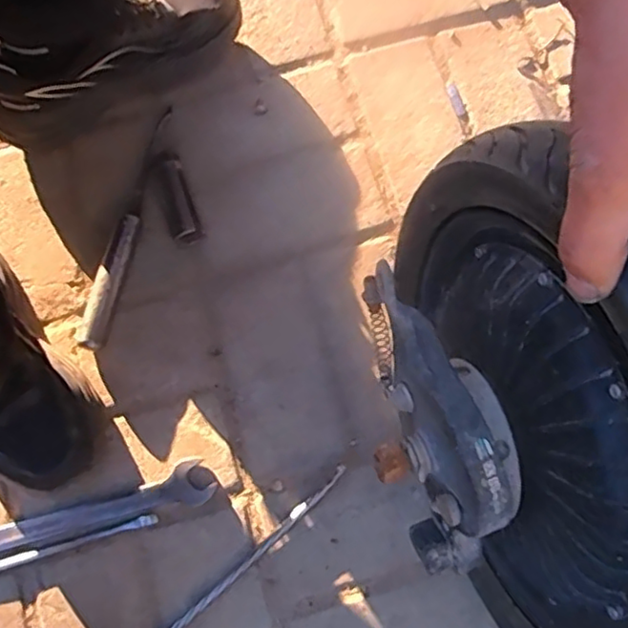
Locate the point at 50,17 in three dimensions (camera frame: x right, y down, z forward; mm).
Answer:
(-213, -239, 516)

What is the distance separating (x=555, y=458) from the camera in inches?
12.84

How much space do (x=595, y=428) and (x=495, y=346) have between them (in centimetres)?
7.6

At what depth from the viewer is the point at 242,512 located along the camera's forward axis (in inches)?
21.68

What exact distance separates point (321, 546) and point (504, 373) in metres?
0.269

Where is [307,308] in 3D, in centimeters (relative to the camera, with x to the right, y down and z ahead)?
(-0.6, -0.5, 59.5)

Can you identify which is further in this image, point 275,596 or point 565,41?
point 565,41

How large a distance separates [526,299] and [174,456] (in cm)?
35.2

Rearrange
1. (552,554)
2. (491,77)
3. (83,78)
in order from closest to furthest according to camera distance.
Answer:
(552,554), (83,78), (491,77)

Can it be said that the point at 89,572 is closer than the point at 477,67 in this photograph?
Yes

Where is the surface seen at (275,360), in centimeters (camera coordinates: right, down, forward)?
(-3.6, 4.3, 58.8)

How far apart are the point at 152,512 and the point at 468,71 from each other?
52.2 cm

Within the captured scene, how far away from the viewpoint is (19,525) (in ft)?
1.798

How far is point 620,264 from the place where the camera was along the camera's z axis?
24.3cm

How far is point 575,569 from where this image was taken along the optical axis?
1.109 ft

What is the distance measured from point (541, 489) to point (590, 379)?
7.7cm

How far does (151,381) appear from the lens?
580mm

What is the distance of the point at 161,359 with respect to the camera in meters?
0.587

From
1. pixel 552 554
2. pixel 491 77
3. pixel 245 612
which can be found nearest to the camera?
pixel 552 554

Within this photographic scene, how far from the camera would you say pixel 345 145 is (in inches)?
25.11

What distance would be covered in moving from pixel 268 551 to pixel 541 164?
1.280ft

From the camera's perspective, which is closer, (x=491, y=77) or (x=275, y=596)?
(x=275, y=596)

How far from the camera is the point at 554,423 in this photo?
0.321 metres
